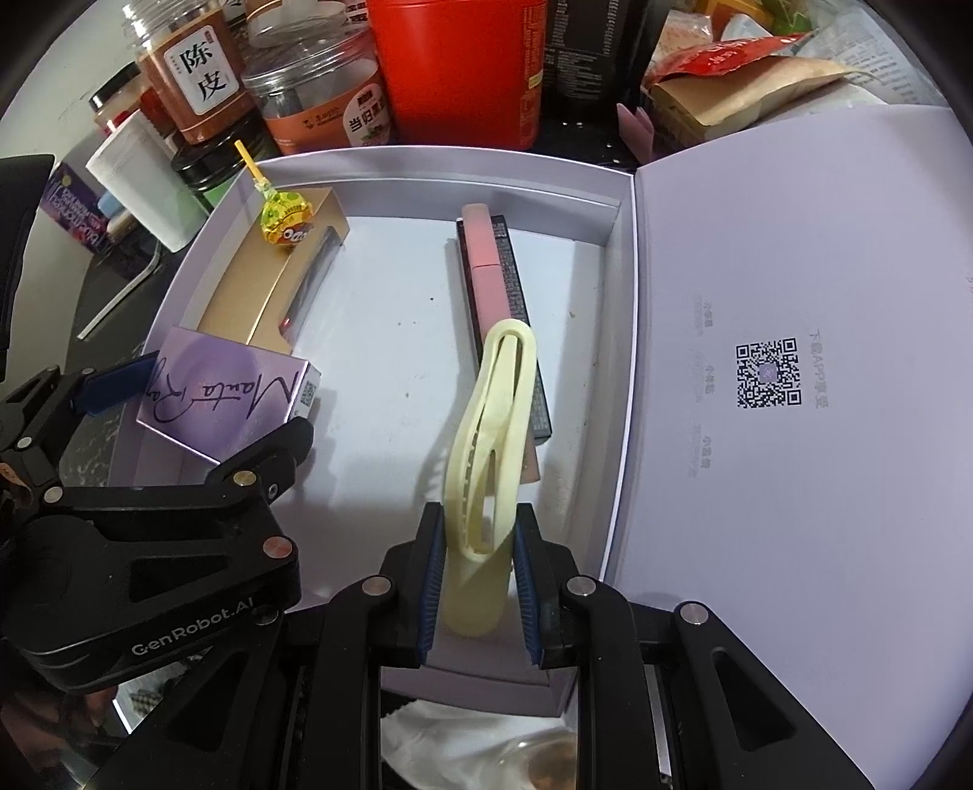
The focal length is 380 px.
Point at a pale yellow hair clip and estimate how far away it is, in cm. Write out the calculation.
Pixel: (493, 450)
Opposite edges: (445, 472), (521, 482)
Size in pixels = sqrt((521 - 445)^2 + (482 - 472)^2) = 77 px
Real size: about 2.4 cm
Distance = focal length * real size / size in pixels = 380 * 2.4 / 77 = 11.8 cm
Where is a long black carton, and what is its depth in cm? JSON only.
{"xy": [517, 286], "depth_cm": 16.1}
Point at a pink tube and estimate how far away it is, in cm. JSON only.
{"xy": [487, 268], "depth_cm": 15.4}
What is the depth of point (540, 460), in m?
0.16
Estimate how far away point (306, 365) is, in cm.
12.8
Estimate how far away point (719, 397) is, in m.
0.09
